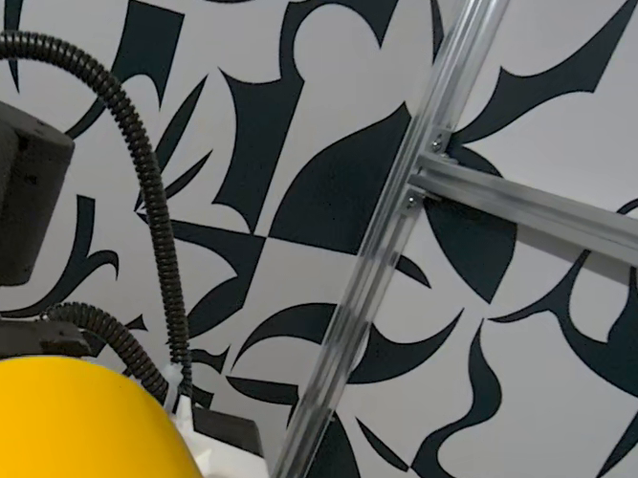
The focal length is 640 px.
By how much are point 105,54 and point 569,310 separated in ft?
1.557

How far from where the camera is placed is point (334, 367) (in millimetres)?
847

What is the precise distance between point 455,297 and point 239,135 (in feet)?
0.925

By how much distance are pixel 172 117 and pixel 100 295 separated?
0.190m

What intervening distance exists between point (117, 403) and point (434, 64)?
74.3cm

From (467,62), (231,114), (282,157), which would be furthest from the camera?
(467,62)

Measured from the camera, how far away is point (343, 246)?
82.9 centimetres

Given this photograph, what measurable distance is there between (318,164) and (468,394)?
0.924 ft

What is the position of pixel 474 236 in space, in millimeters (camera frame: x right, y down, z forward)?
(150, 5, 759)

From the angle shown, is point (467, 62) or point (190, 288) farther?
point (467, 62)

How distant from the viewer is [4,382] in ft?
0.378

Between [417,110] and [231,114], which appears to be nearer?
[231,114]

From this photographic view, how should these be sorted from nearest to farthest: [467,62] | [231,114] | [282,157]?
[231,114]
[282,157]
[467,62]

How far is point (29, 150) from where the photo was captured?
0.742 feet

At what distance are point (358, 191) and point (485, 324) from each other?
20.5 cm

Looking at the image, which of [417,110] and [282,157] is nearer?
[282,157]

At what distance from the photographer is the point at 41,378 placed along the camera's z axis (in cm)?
11.8

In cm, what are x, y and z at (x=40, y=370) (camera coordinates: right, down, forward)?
(-5.6, 2.4, 12.1)

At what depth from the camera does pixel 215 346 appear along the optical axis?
0.775 meters

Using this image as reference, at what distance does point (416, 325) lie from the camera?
791mm

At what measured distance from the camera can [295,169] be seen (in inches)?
30.02

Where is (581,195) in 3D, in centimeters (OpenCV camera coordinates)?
(21.7, -2.7, 67.9)

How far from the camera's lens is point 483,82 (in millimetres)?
794
